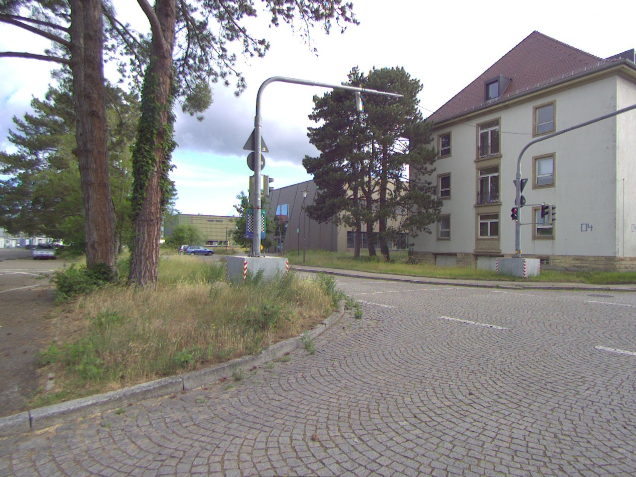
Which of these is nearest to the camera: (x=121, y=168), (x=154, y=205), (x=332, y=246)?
(x=154, y=205)

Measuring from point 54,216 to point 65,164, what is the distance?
238 inches

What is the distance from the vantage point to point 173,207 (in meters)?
38.4

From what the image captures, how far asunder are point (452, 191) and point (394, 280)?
784 inches

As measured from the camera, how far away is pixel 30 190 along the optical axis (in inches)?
1325

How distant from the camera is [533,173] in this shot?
93.5ft

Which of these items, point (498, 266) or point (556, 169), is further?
point (556, 169)

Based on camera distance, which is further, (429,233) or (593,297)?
(429,233)

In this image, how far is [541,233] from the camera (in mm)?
27980

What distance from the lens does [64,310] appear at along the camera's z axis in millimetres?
7049

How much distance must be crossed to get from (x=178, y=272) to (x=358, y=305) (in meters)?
5.92

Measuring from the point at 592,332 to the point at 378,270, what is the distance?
1497 centimetres

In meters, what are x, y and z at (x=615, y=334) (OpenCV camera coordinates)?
(5.04, 1.56, 6.86)

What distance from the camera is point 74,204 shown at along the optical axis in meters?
39.2

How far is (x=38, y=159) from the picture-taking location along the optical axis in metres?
41.0

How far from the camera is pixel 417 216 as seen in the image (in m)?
30.4

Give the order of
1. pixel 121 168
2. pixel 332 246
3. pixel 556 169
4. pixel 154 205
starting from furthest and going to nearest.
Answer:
pixel 332 246 → pixel 121 168 → pixel 556 169 → pixel 154 205

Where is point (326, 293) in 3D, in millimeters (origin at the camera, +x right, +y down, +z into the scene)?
(211, 1348, 9955)

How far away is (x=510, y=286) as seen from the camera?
15200 millimetres

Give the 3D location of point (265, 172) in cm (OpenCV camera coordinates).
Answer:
(-159, -191, 1180)

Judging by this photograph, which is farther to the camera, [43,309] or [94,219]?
[94,219]

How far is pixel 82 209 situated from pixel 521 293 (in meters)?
13.0

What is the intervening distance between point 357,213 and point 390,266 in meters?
8.68
